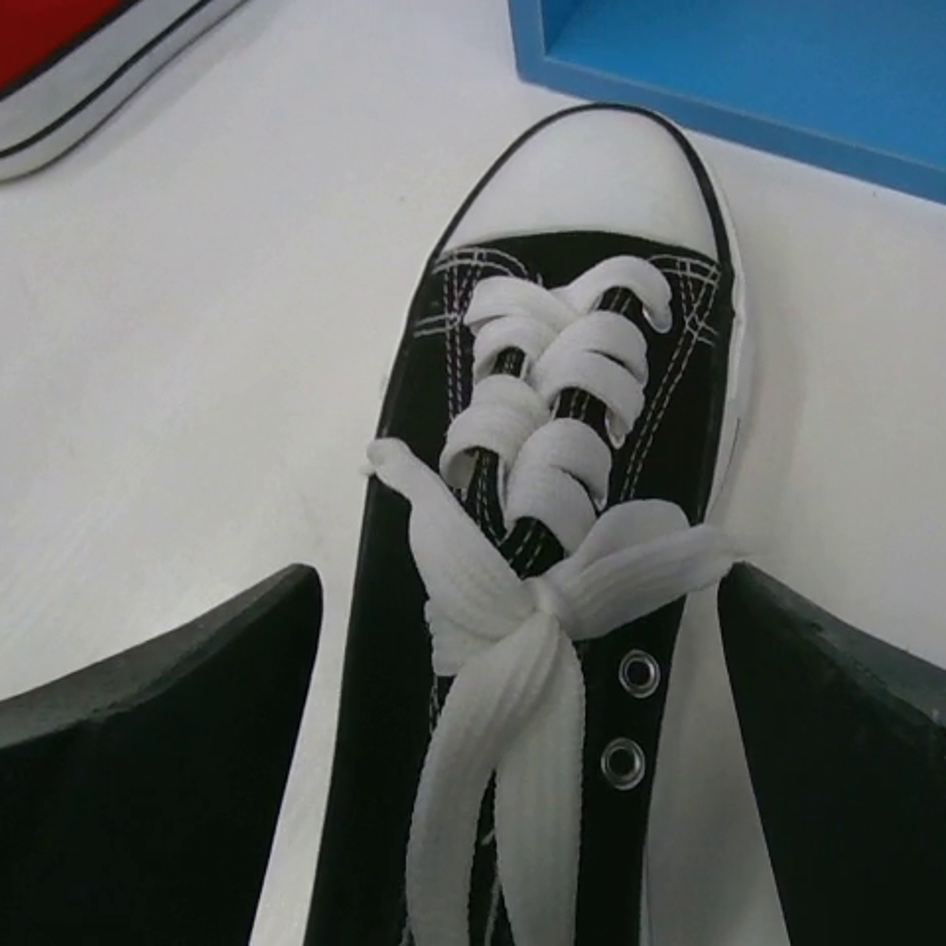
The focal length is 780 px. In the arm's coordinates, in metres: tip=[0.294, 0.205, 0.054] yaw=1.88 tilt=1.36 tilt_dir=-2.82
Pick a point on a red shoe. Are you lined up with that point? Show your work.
Red shoe: pixel (12, 77)
Spot straight below the gripper: (520, 584)
Gap right in the image ≈ -0.168 m
Gap up in the image ≈ 0.182 m
Image right, in the arm's axes = (cos(yaw), sin(yaw)) = (cos(1.88), sin(1.88)) = (-0.304, 0.953)
Image up, in the arm's axes = (-sin(yaw), cos(yaw)) = (-0.953, -0.304)
Move = gap right * image right + gap up * image up = -0.168 * (-0.304, 0.953) + 0.182 * (-0.953, -0.304) = (-0.122, -0.215) m
Goal = tip + move = (0.294, 0.205) + (-0.122, -0.215) = (0.172, -0.010) m
Length of the move = sqrt((-0.122)^2 + (-0.215)^2) = 0.247 m
Lined up (within 0.02 m)? 0.247 >= 0.02, so no
